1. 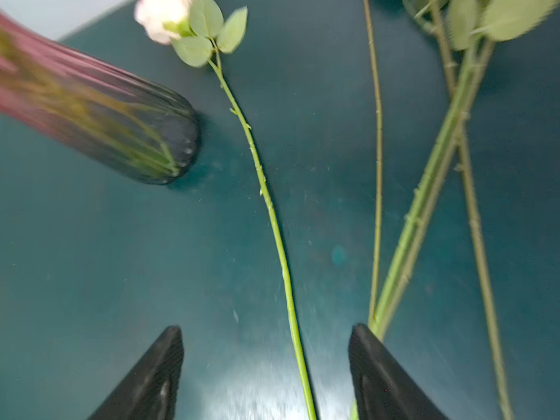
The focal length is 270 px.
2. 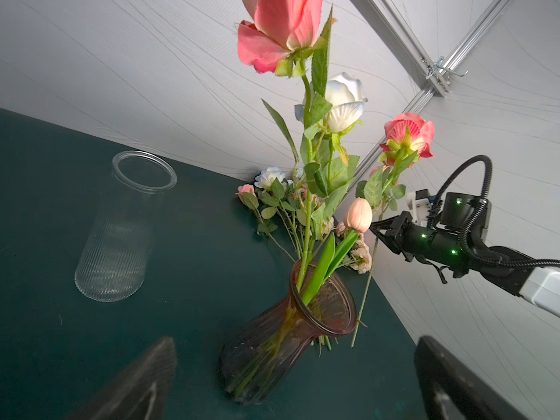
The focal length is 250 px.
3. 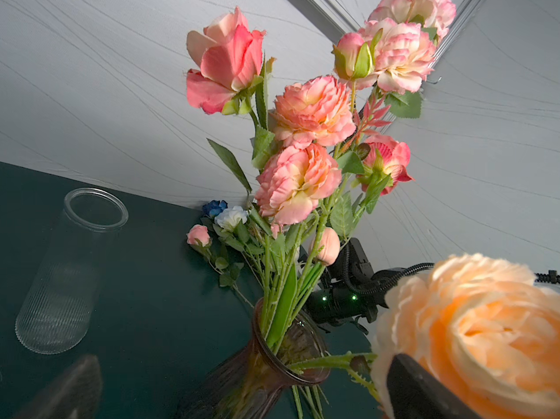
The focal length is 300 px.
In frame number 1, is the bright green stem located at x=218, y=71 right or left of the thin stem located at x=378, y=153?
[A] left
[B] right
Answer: [A]
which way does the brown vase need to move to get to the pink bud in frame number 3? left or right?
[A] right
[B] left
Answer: [A]
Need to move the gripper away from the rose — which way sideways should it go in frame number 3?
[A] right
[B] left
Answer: [B]
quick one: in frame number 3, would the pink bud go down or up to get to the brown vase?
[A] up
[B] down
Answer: [B]
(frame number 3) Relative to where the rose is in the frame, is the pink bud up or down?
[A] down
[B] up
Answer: [A]
